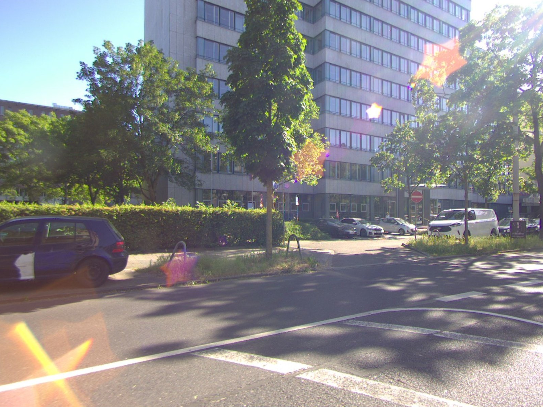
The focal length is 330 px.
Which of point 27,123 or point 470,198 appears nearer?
point 27,123

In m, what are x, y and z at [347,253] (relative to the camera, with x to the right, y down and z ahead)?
(2.95, 1.85, 13.10)

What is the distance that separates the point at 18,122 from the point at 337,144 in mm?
44911

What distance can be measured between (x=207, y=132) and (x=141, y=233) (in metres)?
15.7

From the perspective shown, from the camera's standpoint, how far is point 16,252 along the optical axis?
6178mm

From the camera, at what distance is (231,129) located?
381 inches

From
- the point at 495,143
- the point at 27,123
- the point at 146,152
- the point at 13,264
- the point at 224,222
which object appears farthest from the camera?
the point at 27,123

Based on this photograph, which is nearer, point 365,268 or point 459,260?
point 365,268

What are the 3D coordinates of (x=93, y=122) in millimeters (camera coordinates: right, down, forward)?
(-12894, -5619, 23840)

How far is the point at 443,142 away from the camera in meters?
17.6

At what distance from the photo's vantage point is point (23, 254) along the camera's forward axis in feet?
20.5

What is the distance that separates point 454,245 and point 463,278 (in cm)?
776

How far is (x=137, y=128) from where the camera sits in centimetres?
2206

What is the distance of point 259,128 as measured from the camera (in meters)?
9.08

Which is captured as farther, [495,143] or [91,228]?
[495,143]

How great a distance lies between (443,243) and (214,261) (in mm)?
10842

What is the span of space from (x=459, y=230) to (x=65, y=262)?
1870 centimetres

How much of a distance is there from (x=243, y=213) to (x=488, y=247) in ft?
36.4

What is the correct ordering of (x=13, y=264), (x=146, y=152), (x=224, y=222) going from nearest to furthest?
(x=13, y=264) → (x=224, y=222) → (x=146, y=152)

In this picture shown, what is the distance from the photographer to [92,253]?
6.95m

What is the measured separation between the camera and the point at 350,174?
41.9m

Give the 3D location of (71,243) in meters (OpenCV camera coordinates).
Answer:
(-4.08, 0.78, 6.69)

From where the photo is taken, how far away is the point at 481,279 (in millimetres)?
7628
